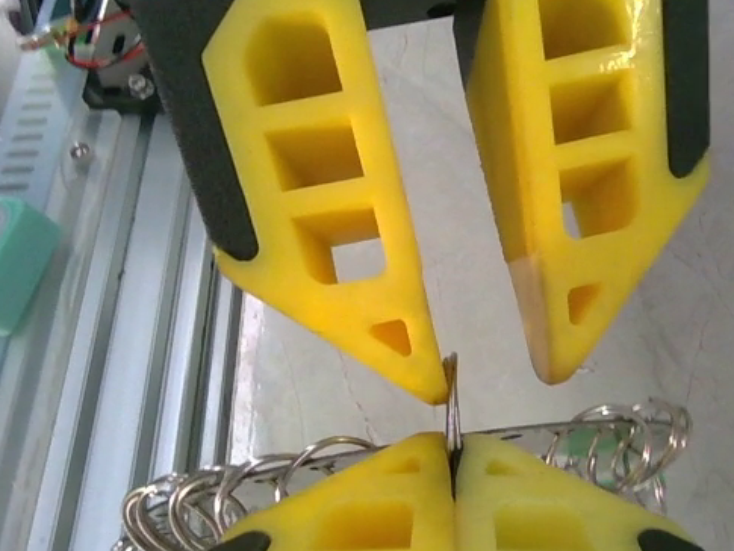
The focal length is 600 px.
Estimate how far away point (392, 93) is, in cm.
35.0
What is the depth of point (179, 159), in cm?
33.0
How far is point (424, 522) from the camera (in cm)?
6.6
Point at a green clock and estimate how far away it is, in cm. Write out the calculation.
Pixel: (12, 239)
Endpoints: (12, 199), (12, 329)
Apparent span = 329 - 199 = 130 px
True span ≈ 6.2 cm
Distance = focal length · true span / apparent span = 600 · 6.2 / 130 = 28.6 cm
